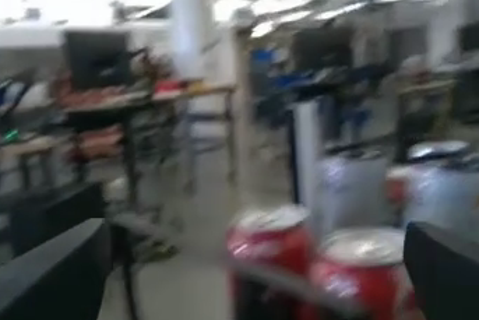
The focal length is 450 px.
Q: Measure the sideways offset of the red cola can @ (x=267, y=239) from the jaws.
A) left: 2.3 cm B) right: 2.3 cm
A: B) right: 2.3 cm
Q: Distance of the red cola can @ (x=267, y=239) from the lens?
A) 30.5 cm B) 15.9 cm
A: A) 30.5 cm
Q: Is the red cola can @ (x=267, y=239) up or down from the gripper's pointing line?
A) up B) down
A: B) down
